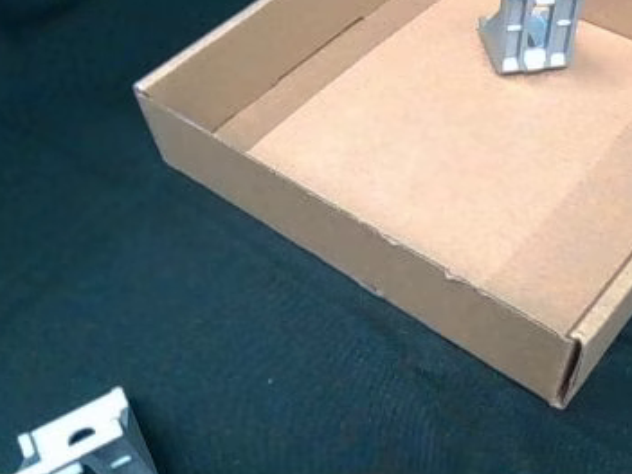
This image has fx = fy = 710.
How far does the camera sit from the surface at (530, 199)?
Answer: 28.1cm.
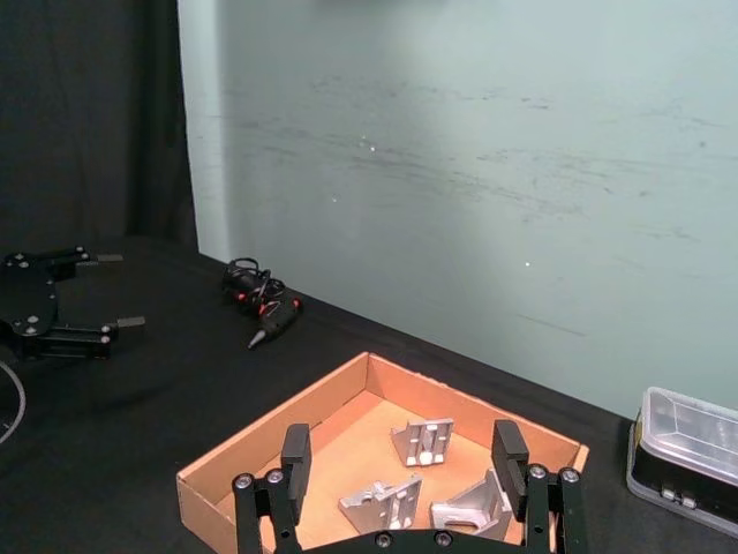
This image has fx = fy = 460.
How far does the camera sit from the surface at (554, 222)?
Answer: 68.1cm.
